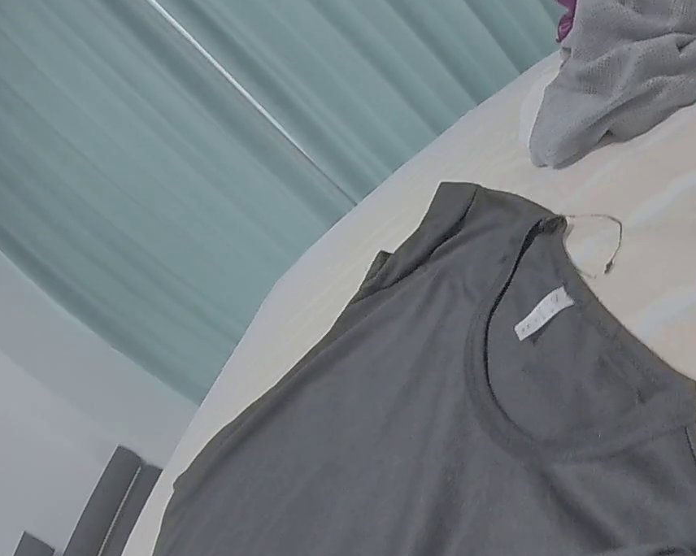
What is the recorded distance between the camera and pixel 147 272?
7.344 feet

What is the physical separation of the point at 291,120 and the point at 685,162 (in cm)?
160.9

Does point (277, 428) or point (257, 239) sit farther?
point (257, 239)

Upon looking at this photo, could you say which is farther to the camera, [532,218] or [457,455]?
[532,218]

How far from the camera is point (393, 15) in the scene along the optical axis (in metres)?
1.39

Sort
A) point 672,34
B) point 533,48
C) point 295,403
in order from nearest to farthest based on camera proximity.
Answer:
1. point 672,34
2. point 295,403
3. point 533,48

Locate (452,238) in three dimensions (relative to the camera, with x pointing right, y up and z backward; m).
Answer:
(0.085, 0.035, -0.355)

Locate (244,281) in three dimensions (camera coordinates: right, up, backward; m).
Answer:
(-0.490, -0.009, -2.111)

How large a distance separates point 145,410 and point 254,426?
2.35 m

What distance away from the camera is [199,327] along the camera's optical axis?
92.61 inches

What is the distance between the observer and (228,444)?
0.47m

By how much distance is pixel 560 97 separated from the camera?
322mm

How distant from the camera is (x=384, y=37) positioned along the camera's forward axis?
1.43m

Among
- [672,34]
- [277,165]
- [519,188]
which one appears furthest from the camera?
[277,165]

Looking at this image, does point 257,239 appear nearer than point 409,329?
No

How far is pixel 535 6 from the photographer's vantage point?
49.32 inches

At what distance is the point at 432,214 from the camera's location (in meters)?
0.39

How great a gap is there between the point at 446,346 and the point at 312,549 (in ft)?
0.46

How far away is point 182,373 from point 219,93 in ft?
5.20

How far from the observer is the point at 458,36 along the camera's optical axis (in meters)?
1.36

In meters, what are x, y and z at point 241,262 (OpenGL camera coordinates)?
(-0.488, 0.079, -2.058)

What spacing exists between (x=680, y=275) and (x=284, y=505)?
0.926ft

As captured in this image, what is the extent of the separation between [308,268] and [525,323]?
0.96 m
